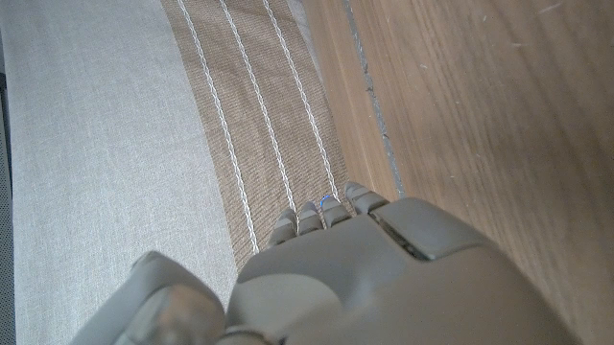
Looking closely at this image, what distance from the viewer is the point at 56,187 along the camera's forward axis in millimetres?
522

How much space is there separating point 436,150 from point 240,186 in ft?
1.399

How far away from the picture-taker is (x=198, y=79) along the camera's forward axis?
0.558 meters

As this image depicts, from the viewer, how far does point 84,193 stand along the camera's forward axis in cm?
52.0

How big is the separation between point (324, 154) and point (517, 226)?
0.415 m

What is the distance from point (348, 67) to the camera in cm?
33.9

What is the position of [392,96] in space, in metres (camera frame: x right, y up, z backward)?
(0.096, 0.079, -0.227)

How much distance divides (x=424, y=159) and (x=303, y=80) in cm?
42.9

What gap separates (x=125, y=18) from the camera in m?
0.592

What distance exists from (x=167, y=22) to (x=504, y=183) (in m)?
0.777

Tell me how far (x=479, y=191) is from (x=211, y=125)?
1.774 feet

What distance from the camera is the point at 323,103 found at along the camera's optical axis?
1.792 ft

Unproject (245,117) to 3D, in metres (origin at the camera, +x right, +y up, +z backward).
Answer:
(-0.144, 0.139, -0.541)

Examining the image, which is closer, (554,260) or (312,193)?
(554,260)

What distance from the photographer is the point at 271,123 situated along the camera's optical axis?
538 millimetres

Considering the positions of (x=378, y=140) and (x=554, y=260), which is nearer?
(x=554, y=260)

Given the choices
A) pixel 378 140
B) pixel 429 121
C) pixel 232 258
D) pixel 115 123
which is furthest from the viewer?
pixel 115 123

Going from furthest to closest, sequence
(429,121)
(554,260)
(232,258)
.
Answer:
(232,258)
(429,121)
(554,260)

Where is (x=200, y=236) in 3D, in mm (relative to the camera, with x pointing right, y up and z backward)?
(-235, -126, -500)

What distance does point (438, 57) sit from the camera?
0.510 ft

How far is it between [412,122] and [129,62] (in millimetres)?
713

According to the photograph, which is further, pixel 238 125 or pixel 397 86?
pixel 238 125

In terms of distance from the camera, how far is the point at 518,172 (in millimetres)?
121
